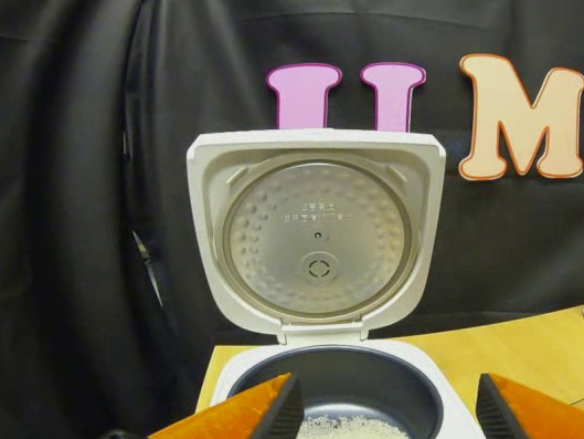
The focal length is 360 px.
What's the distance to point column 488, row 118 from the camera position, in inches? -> 22.5 inches
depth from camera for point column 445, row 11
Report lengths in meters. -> 0.537 meters
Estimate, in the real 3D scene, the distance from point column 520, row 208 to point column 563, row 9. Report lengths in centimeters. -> 55.6 centimeters
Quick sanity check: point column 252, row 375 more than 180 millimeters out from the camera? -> Yes
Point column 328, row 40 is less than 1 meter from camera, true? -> Yes
